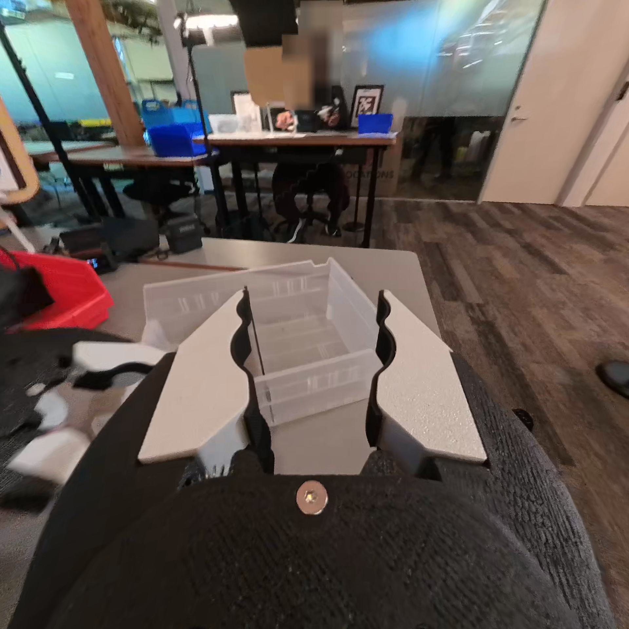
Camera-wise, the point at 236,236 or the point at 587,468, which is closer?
point at 587,468
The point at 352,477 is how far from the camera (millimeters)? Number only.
53
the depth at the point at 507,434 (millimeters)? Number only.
65
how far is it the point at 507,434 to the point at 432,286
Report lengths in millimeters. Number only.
1989
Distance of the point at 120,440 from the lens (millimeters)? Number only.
64
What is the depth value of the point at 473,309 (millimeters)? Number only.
1659
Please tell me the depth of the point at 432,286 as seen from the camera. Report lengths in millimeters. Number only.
1874
